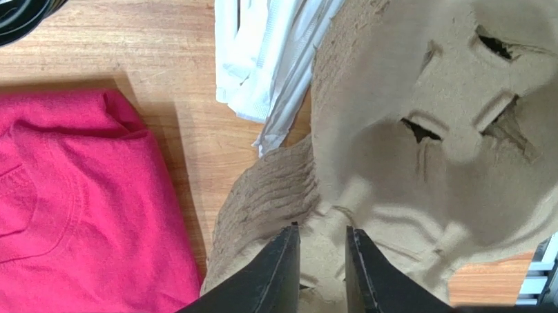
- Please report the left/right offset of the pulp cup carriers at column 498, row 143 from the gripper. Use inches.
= right by 2.8
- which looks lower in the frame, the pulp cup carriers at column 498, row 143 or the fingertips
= the fingertips
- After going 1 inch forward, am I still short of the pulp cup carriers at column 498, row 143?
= yes
